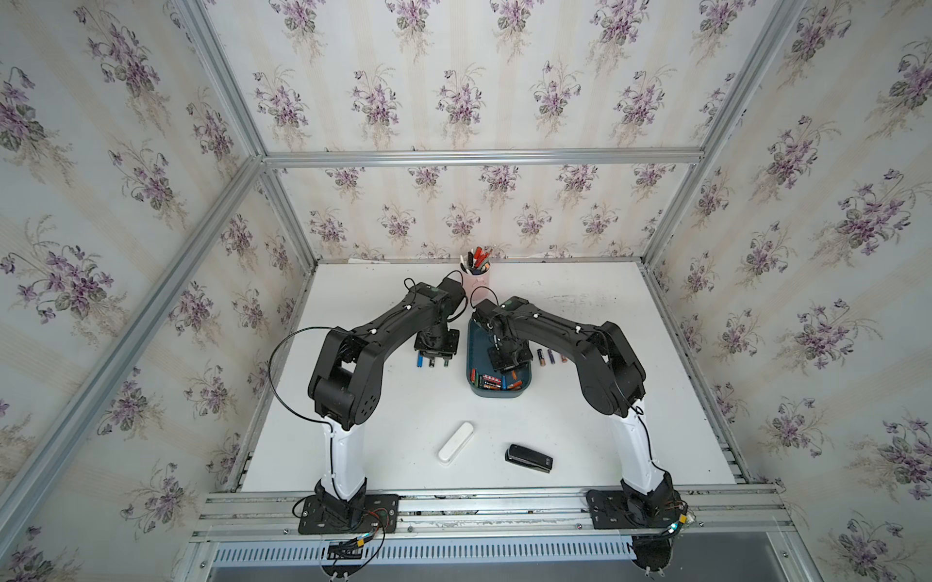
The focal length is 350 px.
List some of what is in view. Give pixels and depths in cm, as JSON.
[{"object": "pens in cup", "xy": [477, 263], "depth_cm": 108.6}, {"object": "white rectangular case", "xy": [448, 451], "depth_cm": 79.6}, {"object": "black stapler", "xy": [515, 453], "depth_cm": 79.1}]
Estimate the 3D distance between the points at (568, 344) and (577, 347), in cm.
3.0
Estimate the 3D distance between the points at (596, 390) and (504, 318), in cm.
22.3
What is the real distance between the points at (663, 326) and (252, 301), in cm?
118.0
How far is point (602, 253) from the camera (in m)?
1.275
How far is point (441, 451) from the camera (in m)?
0.797
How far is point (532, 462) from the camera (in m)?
0.792
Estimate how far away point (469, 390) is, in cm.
92.1
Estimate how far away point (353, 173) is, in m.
1.022
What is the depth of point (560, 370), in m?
0.966
